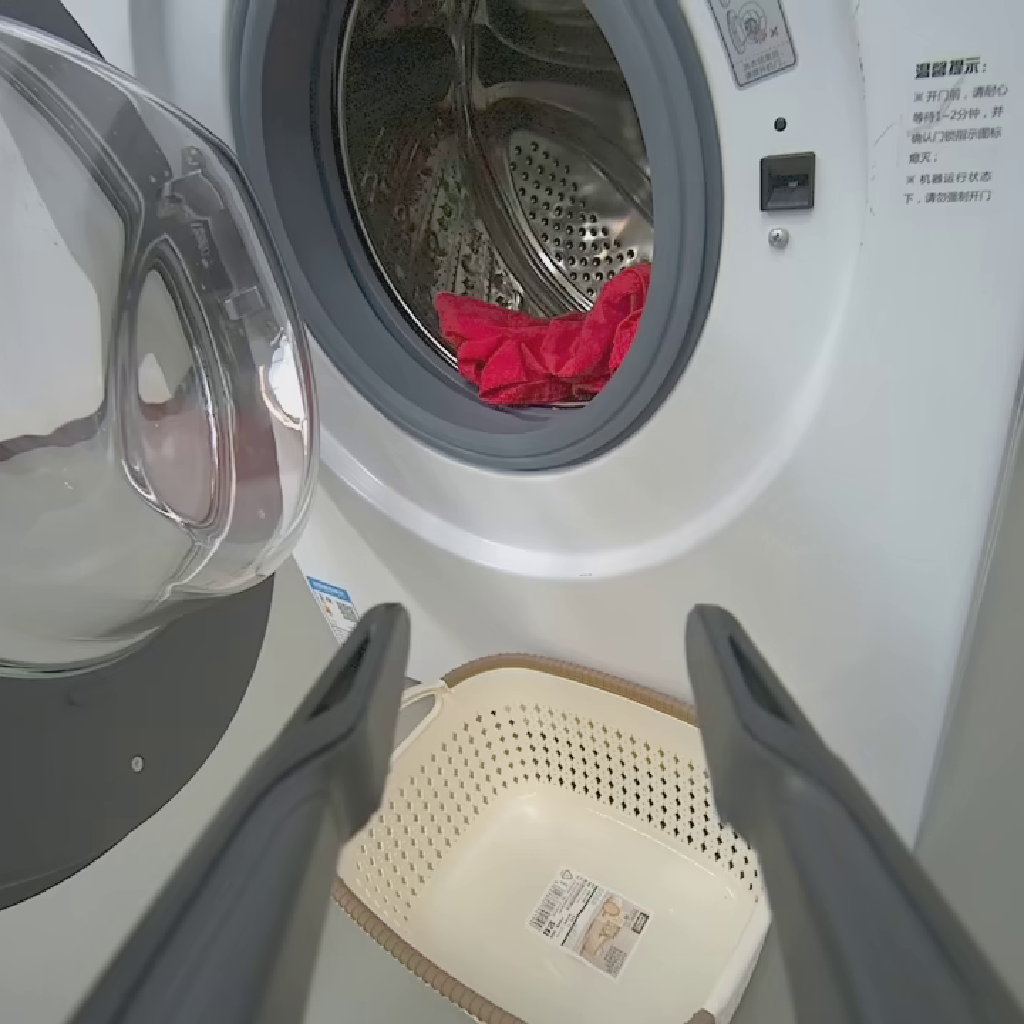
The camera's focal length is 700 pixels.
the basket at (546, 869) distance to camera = 578 mm
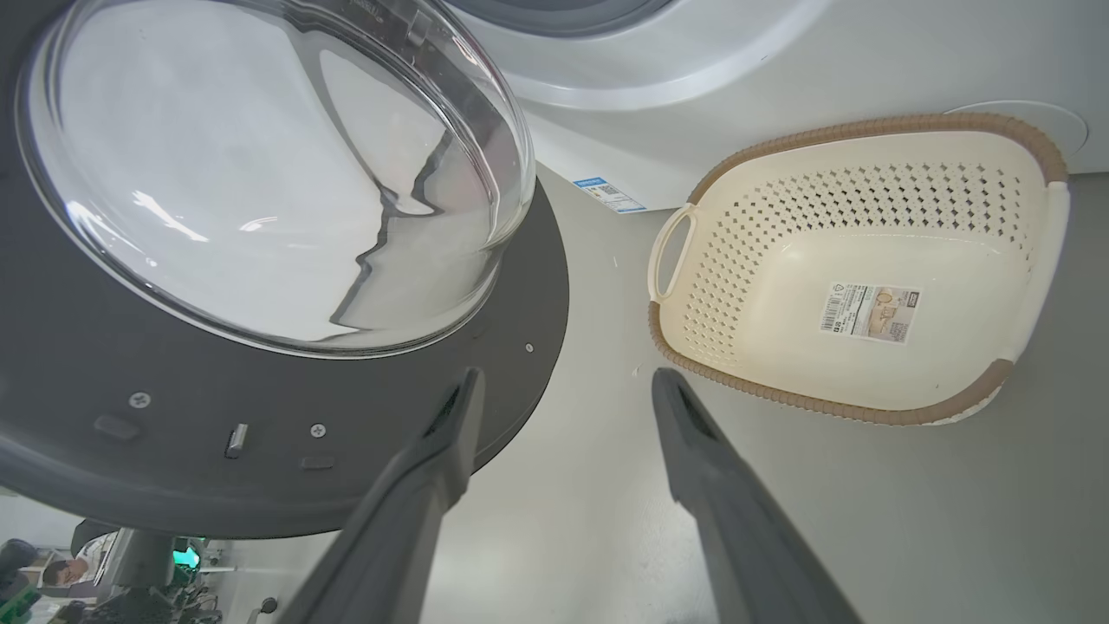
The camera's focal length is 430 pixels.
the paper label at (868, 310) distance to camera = 432 mm
